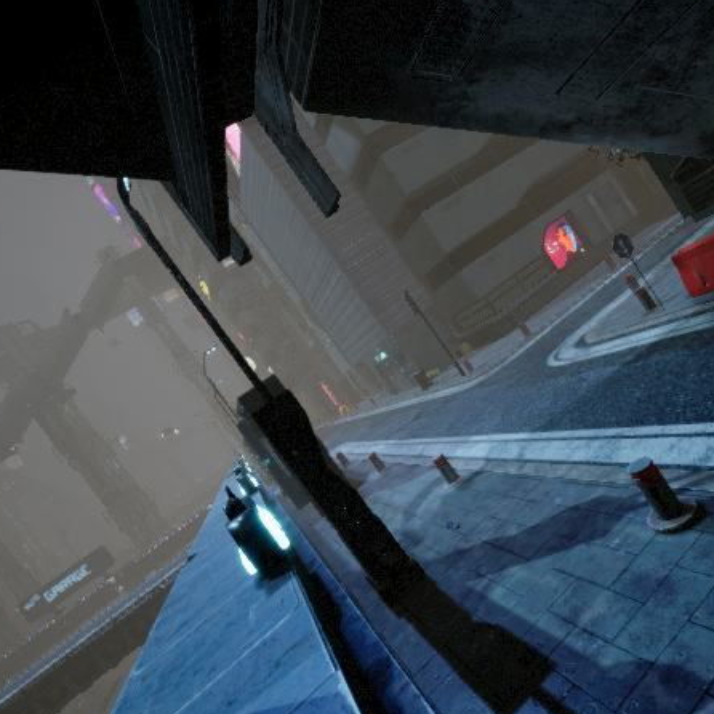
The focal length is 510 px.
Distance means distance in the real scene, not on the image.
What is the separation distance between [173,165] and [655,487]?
17.2ft

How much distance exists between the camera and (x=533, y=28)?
464 centimetres

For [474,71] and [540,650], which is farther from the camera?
[474,71]

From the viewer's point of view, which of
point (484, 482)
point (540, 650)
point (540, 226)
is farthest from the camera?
point (540, 226)

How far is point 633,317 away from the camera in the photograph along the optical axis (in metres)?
11.1

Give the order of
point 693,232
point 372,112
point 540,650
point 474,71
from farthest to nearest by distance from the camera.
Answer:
1. point 693,232
2. point 372,112
3. point 474,71
4. point 540,650

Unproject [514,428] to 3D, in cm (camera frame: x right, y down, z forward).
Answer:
(312, 140, 972)

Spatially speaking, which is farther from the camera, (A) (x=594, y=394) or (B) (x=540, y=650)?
(A) (x=594, y=394)

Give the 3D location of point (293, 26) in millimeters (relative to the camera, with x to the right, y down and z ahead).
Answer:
(-553, -3061, 4971)

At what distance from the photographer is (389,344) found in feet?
85.4

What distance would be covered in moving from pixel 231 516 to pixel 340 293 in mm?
24637

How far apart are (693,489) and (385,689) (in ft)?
12.7

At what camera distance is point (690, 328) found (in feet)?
27.0

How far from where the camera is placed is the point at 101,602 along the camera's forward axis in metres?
50.1

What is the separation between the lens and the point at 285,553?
3580 millimetres

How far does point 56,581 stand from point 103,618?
27.9 m

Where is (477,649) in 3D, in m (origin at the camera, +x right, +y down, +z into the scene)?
(1.13, 2.70, 4.54)

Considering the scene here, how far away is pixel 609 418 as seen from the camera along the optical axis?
7.17 m

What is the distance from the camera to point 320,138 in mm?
26245

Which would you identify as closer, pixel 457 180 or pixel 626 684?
pixel 626 684

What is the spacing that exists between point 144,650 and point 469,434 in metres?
8.80

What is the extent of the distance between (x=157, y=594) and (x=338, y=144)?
2240 cm

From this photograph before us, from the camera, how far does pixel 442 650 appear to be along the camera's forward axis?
489 centimetres
